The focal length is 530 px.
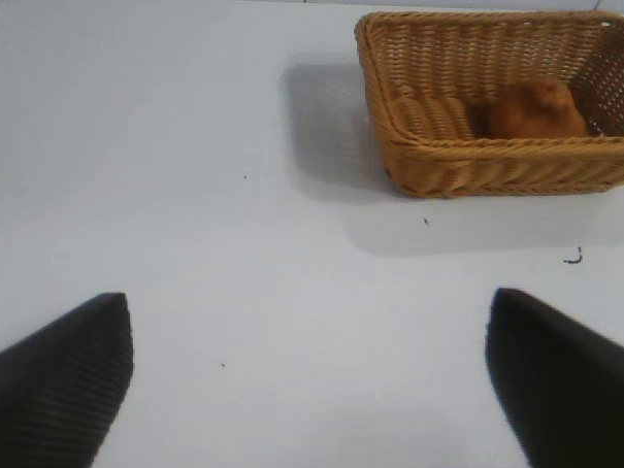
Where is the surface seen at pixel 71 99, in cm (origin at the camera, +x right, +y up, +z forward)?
(-24.2, 13.6, 53.7)

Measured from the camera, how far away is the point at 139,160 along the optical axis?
0.49m

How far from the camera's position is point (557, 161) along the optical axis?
1.385 feet

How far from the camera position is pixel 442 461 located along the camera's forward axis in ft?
1.14

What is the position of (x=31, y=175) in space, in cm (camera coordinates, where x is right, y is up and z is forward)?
(-24.6, 5.1, 47.2)

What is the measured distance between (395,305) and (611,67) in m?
0.33

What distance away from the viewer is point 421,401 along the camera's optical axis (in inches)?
14.61

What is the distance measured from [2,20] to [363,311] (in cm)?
54.3

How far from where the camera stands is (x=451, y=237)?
1.493ft

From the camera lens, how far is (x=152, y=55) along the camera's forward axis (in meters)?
0.59

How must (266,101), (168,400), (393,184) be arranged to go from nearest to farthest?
(168,400) < (393,184) < (266,101)

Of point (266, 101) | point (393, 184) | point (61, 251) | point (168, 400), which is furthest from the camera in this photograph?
point (266, 101)

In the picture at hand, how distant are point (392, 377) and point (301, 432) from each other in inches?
2.92

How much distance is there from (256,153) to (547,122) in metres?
0.26

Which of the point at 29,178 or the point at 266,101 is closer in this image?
the point at 29,178

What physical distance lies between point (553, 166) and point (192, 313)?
1.017 ft

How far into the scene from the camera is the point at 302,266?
431mm

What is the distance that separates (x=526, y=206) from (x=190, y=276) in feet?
0.99

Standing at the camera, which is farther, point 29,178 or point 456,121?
point 456,121

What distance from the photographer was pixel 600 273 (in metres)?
0.44

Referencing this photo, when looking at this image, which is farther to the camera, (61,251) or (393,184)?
(393,184)

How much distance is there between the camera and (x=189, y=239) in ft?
1.45

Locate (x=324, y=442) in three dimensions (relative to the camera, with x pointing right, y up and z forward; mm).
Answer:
(8, -135, 352)
